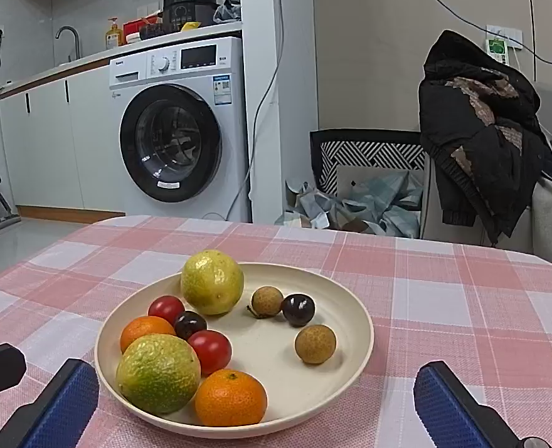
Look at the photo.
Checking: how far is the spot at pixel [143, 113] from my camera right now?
4.8 ft

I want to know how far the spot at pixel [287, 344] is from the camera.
0.9 ft

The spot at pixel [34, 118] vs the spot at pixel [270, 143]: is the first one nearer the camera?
no

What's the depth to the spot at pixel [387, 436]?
0.6 ft

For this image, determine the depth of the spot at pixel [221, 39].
4.3 ft

